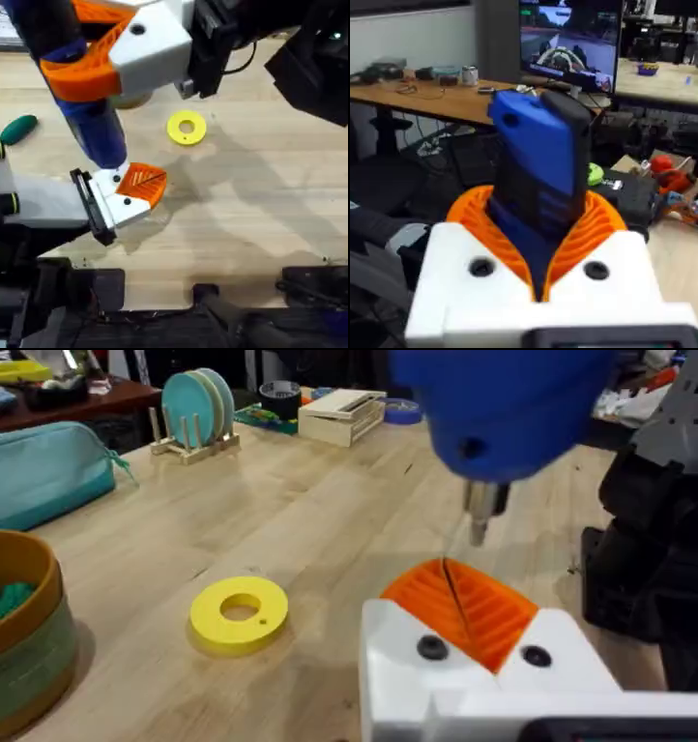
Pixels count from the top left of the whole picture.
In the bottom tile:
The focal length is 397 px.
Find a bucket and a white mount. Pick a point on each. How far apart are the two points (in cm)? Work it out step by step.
Bucket: at (27, 635), depth ~ 24.8 cm
White mount: at (567, 671), depth ~ 11.1 cm
Gap in the image plane ~ 26.2 cm
Depth gap = 24.8 - 11.1 = 13.7 cm
Straight-line distance = sqrt(gap in the image plane**2 + depth gap**2) = sqrt(26.2**2 + 13.7**2) = 29.6 cm
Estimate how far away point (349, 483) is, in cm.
62.6
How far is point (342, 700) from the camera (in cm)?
31.6
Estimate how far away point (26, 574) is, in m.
0.32
